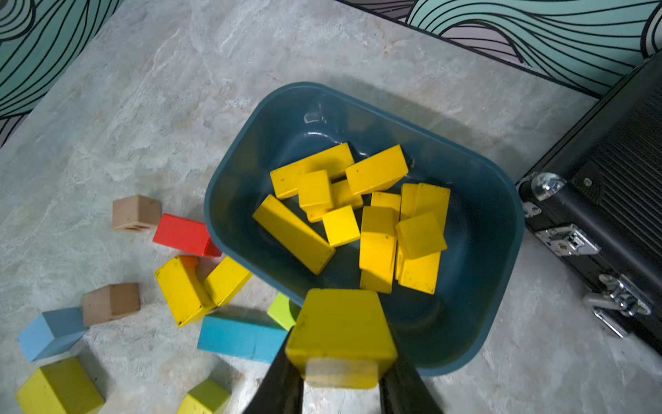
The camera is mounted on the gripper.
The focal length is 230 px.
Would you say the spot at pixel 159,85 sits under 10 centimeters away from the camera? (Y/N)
N.
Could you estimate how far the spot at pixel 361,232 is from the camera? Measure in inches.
8.6
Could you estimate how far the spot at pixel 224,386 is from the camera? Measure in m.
0.221
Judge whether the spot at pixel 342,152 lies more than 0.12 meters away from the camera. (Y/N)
Y.
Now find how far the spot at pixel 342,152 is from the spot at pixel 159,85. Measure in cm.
26.2
